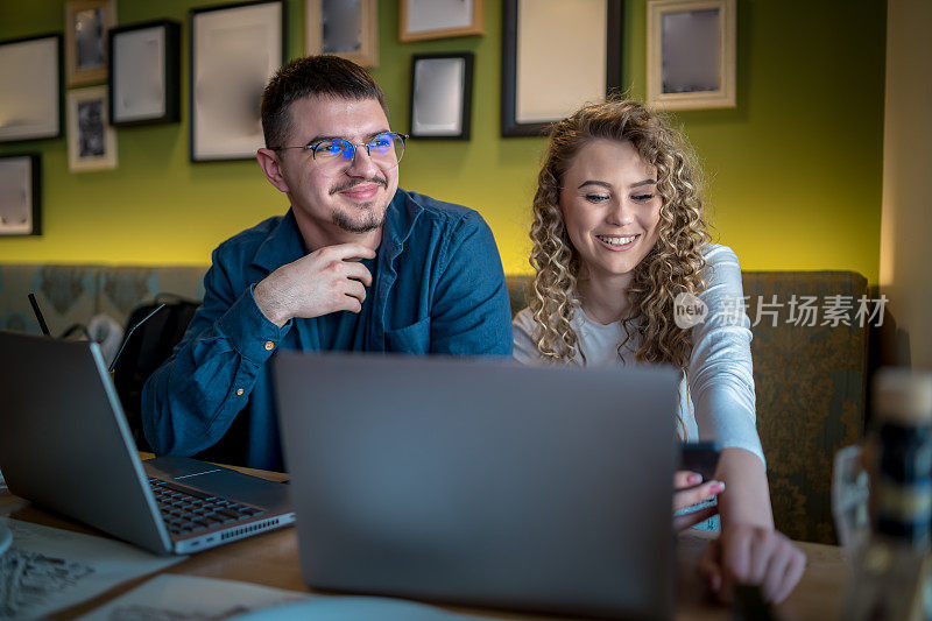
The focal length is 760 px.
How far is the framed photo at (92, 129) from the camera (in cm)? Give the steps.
Endpoints: (87, 87), (94, 171)
Physical span ≈ 33.4 cm
Span in the image = √((94 - 87)² + (171 - 87)²) = 84 px
Distance = focal length · physical span / span in the image = 760 · 33.4 / 84 = 302.2 cm
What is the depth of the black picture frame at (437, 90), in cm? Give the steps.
Endpoints: (441, 53), (441, 139)
Physical span ≈ 27.1 cm
Span in the image = 139 - 53 = 86 px
Distance = focal length · physical span / span in the image = 760 · 27.1 / 86 = 239.5 cm
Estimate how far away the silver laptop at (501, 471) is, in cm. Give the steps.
Endpoints: (288, 476), (672, 496)
Physical span ≈ 29.5 cm
Span in the image = √((672 - 288)² + (496 - 476)²) = 385 px
Distance = focal length · physical span / span in the image = 760 · 29.5 / 385 = 58.2 cm
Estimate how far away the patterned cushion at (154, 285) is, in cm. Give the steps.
Endpoints: (97, 290), (202, 291)
Physical span ≈ 37.1 cm
Span in the image = √((202 - 97)² + (291 - 290)²) = 105 px
Distance = focal length · physical span / span in the image = 760 · 37.1 / 105 = 268.5 cm
